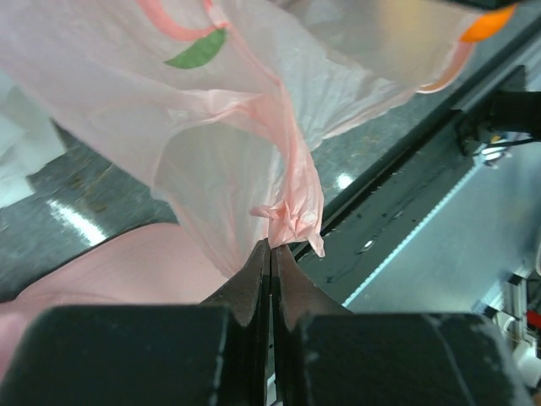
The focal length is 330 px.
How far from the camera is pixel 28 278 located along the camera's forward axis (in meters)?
0.255

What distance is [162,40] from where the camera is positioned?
0.249 m

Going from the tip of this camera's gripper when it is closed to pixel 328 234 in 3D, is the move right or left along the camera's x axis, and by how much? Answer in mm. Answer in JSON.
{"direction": "right", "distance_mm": 69}

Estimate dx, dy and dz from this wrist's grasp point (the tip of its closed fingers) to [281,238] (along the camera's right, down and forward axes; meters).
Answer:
(0.004, -0.005, -0.018)

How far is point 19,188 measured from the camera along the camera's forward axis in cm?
23.3

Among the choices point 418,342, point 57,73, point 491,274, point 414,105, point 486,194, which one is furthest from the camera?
point 491,274

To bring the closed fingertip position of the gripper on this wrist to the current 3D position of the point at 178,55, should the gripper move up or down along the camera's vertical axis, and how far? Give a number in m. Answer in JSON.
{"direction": "up", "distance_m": 0.134}

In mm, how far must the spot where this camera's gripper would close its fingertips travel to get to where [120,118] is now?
170

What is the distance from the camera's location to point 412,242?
529 millimetres

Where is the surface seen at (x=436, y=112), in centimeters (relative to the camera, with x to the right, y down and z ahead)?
(24.0, -13.6, 48.8)

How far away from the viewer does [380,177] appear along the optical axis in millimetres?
457

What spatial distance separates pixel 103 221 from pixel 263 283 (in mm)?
228

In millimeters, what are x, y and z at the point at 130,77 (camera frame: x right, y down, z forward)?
(-106, -93, 240)

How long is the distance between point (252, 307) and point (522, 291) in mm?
983

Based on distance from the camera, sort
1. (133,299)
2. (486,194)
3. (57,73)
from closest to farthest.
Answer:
(57,73) < (133,299) < (486,194)

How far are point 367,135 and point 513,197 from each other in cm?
48.1

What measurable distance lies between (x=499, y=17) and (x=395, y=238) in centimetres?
30.5

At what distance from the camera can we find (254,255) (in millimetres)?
121

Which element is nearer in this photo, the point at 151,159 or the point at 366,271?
the point at 151,159

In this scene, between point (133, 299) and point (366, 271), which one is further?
point (366, 271)

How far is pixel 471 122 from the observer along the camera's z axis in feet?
1.702

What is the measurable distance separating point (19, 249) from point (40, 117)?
102 millimetres

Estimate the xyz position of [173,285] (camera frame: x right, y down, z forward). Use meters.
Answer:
(-0.092, 0.073, 0.298)

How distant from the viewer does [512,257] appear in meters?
0.777

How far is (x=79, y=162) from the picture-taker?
0.834ft

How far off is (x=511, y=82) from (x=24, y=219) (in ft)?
2.286

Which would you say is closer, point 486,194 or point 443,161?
point 443,161
